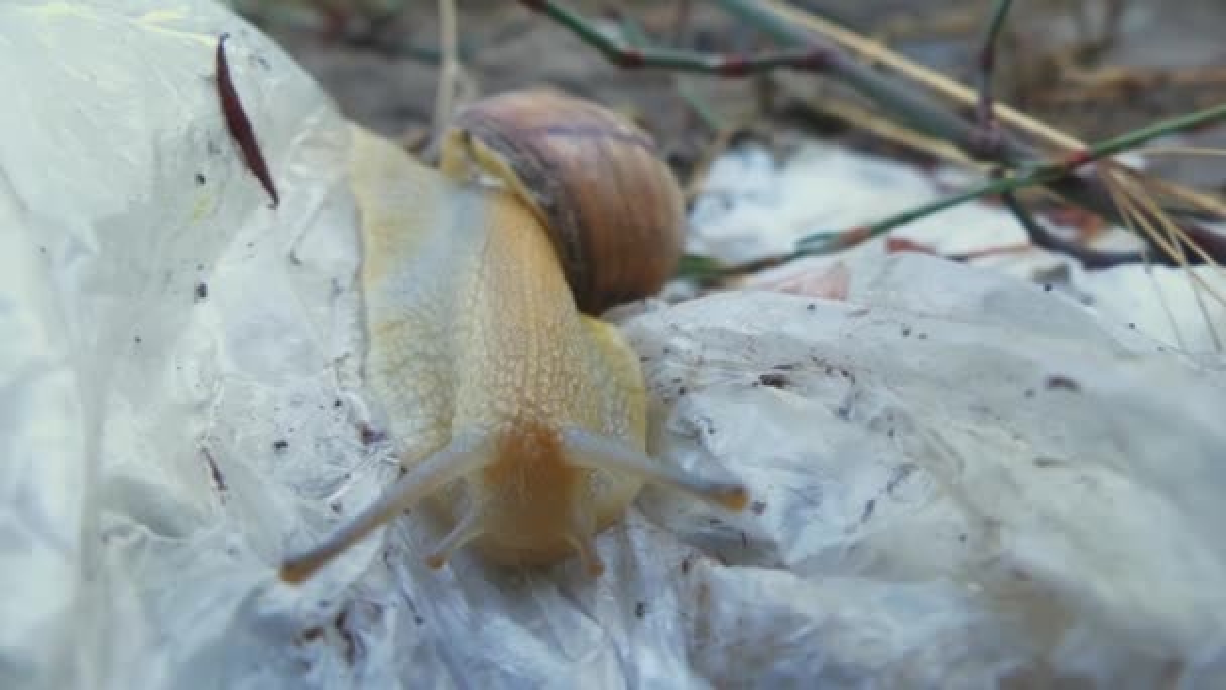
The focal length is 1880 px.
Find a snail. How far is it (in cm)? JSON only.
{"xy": [515, 325], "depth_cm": 20.3}
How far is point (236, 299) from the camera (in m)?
0.194
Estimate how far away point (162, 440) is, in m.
0.175
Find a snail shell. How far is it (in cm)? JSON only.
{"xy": [579, 188], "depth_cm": 22.7}
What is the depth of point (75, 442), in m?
0.163
